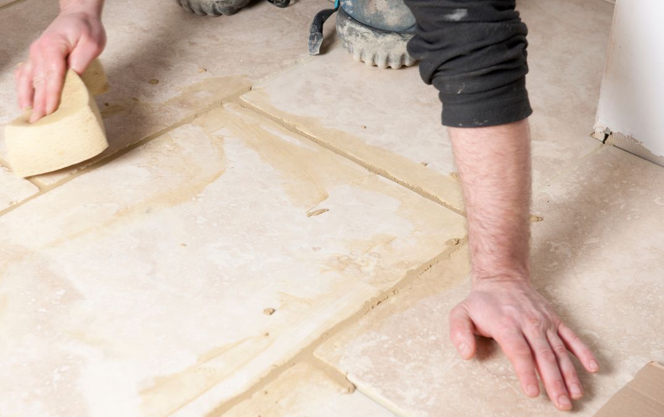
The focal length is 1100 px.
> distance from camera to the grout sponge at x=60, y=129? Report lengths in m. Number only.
1.30
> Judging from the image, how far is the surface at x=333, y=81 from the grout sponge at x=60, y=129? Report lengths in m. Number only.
0.41
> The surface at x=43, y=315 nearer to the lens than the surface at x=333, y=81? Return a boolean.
True
